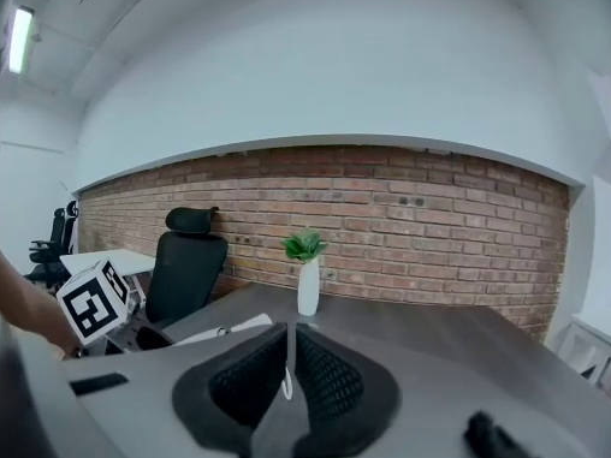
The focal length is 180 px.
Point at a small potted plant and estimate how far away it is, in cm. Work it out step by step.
Position in the image: (304, 245)
Edges: (301, 231), (318, 300)
Size in pixels = √((318 − 301)² + (300 − 231)²) = 71 px
Physical size ≈ 24.7 cm
Distance = focal length × physical size ÷ size in pixels = 180 × 24.7 ÷ 71 = 62.6 cm
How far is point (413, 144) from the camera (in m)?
0.60
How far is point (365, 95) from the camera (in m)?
0.59
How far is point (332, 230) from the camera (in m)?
0.79
